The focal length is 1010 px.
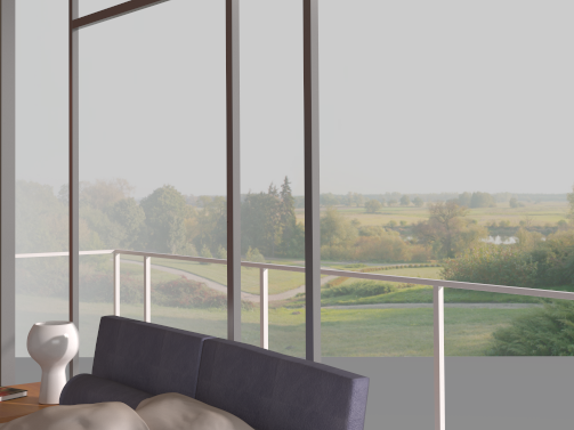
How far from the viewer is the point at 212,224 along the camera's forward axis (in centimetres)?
2333

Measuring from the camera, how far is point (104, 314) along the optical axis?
77.3 ft

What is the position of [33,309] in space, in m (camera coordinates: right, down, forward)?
(-5.83, 2.17, 23.70)

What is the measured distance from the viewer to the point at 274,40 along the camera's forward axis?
2311 centimetres

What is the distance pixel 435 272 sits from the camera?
2297cm

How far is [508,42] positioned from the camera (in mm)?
22698

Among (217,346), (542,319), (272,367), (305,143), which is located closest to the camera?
(272,367)

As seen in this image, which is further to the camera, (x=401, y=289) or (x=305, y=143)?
(x=401, y=289)

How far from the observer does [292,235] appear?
23.2 m

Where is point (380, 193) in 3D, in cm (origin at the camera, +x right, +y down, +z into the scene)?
(214, -50, 2302)

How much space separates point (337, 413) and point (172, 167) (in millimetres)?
20681

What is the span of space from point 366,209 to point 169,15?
639 centimetres

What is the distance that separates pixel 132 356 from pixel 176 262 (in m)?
19.5

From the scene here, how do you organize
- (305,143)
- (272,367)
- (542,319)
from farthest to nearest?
(542,319)
(305,143)
(272,367)

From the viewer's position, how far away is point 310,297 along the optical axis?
3.82 metres

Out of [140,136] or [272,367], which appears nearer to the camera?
[272,367]

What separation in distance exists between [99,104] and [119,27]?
183 centimetres

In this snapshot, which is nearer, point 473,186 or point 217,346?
point 217,346

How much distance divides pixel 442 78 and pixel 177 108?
20.1 ft

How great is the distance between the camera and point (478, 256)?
22884mm

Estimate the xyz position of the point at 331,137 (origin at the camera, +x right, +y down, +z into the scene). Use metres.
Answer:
(1.02, -1.78, 23.07)

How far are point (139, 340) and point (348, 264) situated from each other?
1928 centimetres

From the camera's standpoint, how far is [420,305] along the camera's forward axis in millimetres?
23009
